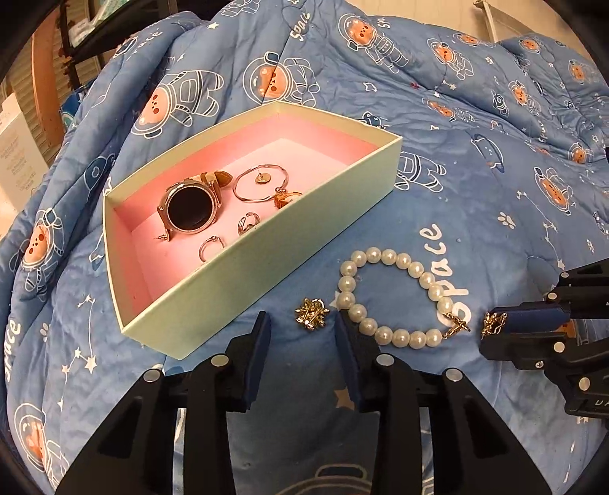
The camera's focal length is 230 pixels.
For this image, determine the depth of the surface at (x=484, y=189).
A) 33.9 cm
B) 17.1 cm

B) 17.1 cm

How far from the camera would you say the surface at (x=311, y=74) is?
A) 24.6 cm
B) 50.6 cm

A) 24.6 cm

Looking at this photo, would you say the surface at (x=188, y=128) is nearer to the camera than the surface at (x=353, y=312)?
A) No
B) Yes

A) No

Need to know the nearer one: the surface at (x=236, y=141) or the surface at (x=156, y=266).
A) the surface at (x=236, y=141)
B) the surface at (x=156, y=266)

B) the surface at (x=156, y=266)

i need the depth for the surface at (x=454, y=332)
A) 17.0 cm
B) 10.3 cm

B) 10.3 cm

